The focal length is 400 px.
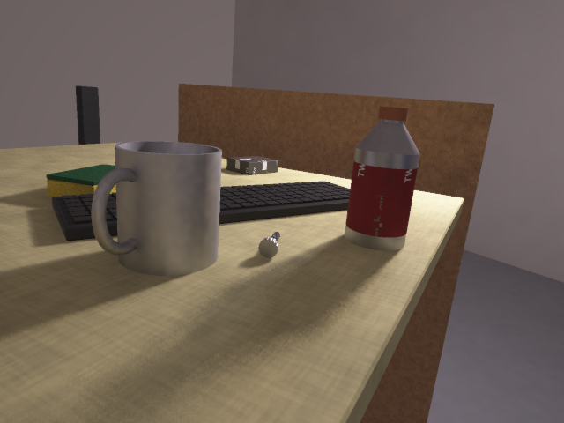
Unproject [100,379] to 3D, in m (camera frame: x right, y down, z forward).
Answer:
(-0.094, 0.087, 0.206)

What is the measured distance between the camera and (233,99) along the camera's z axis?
1212 mm

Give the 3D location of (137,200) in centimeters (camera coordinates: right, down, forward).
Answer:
(-11.4, -0.9, 31.3)

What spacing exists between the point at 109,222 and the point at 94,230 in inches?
4.87

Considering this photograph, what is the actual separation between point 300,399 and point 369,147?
0.279 metres

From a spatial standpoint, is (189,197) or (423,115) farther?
(423,115)

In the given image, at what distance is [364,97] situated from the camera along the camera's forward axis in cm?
102.1

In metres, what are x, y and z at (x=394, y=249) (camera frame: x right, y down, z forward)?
(0.123, 0.042, 0.433)

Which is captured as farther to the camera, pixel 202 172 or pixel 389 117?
pixel 389 117

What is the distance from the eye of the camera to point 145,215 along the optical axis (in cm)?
31.4

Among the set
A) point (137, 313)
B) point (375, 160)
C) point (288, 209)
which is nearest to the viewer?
point (137, 313)

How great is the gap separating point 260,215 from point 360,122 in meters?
0.632

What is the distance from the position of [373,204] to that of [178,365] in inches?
10.54

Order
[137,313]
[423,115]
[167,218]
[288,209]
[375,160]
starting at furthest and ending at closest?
1. [423,115]
2. [288,209]
3. [375,160]
4. [167,218]
5. [137,313]

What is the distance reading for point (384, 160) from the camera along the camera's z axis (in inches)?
15.96

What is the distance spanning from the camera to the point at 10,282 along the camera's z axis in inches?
11.69

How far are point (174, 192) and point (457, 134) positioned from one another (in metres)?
0.814

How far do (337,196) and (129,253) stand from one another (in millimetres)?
339

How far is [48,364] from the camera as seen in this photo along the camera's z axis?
21.3cm

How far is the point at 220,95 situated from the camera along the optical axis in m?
1.233

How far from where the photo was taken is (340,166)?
108.9 cm

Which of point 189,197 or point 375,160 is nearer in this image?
point 189,197

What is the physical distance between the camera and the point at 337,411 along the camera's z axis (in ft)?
0.647
